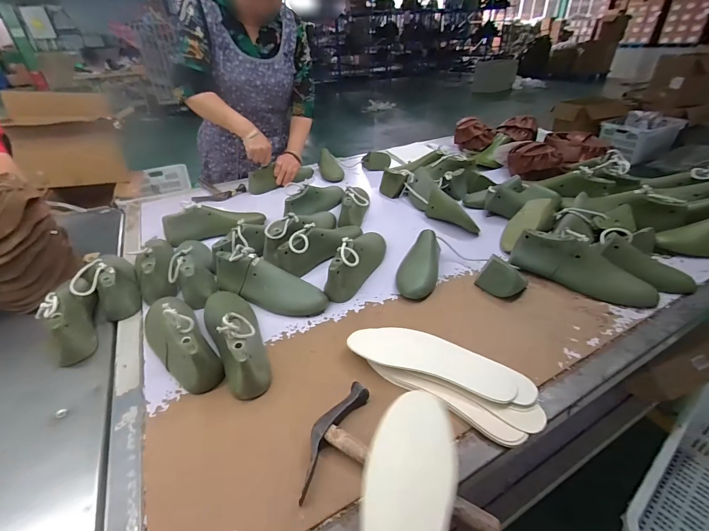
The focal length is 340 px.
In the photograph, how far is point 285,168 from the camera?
45.35 inches

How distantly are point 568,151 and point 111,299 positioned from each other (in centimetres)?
128.1

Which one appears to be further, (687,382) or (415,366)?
(687,382)

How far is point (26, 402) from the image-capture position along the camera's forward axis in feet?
1.686

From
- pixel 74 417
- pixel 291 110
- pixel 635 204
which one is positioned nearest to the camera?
pixel 74 417

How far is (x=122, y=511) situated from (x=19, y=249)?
550 mm

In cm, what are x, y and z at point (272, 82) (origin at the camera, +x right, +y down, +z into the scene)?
(-26.3, -58.4, 108.6)

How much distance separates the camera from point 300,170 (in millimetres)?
1194

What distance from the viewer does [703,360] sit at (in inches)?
36.21

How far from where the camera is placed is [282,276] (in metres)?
0.655

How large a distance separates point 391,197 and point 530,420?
0.761 metres

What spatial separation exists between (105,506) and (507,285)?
2.198ft

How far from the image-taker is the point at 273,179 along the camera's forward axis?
114.0 cm

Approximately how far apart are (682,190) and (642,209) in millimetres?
211

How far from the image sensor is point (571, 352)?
1.814 ft

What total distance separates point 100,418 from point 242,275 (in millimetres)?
306

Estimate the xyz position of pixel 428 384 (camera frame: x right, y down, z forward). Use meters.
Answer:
(0.111, 0.178, 0.510)

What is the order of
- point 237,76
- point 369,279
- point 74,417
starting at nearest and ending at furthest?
point 74,417
point 369,279
point 237,76

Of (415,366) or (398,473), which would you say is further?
(415,366)

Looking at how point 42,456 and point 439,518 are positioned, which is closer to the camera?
point 439,518

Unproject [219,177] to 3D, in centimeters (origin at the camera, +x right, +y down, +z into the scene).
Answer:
(-50.1, -32.6, 126.8)

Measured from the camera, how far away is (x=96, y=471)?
43.4cm

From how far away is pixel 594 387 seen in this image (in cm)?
49.7
